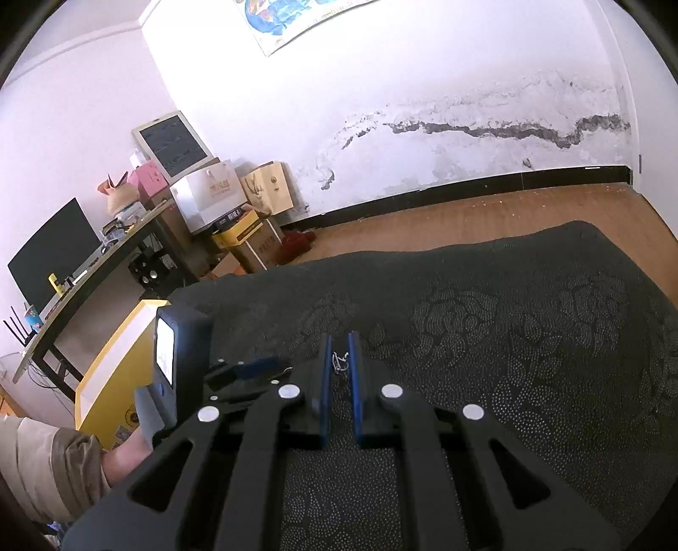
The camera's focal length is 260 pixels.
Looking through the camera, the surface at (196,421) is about 0.060 m away.
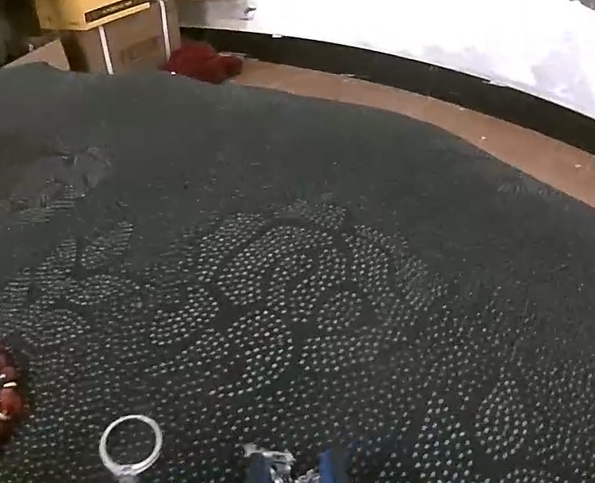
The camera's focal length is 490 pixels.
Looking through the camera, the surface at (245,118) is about 0.282 m away.
